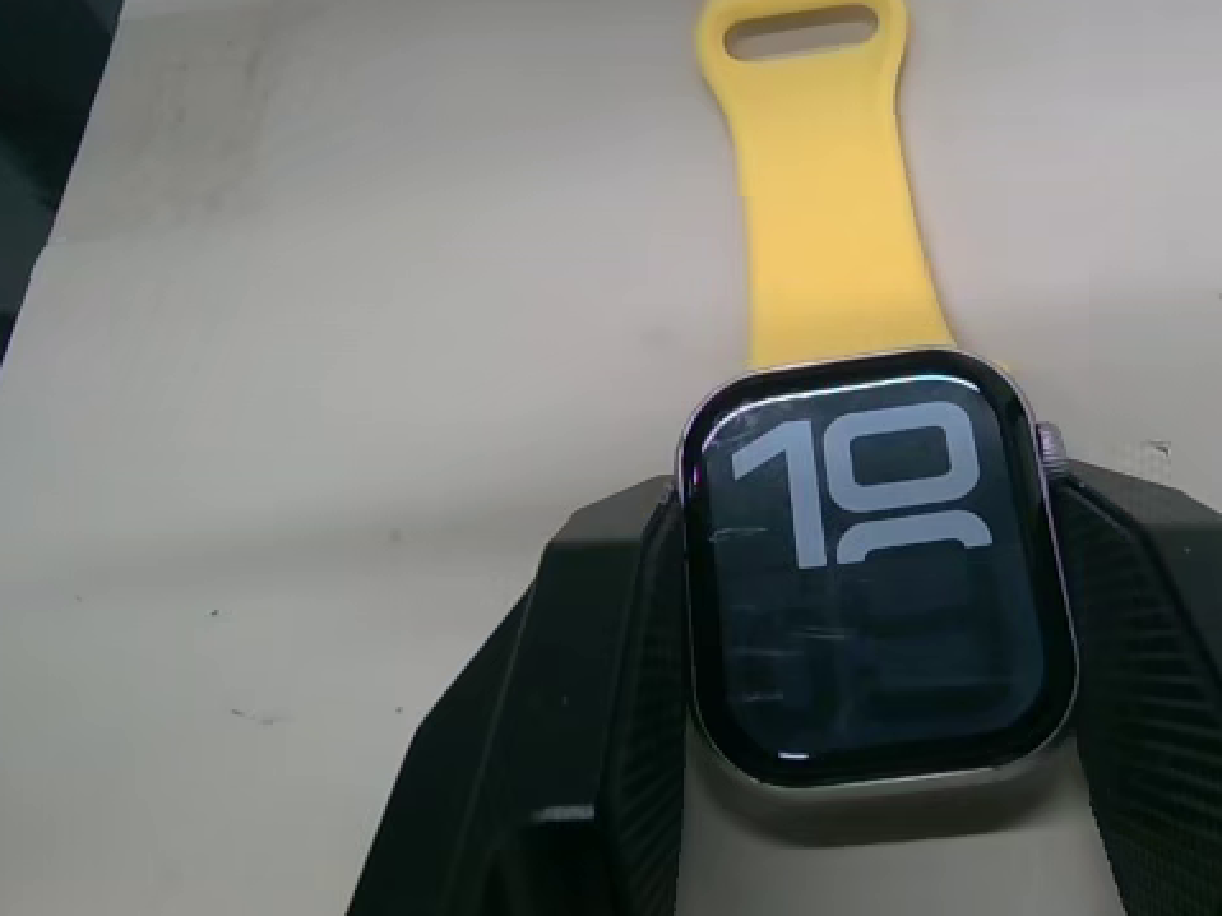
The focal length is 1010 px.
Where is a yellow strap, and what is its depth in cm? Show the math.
Position in the image: (840, 261)
Edges: (727, 117), (894, 95)
Span in the image = sqrt((894 - 727)**2 + (117 - 95)**2) = 168 px
Physical span ~ 2.1 cm
Distance = focal length * physical span / span in the image = 1010 * 2.1 / 168 = 12.6 cm
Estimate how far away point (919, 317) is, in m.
0.111
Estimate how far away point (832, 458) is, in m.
0.092
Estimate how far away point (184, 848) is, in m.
0.096
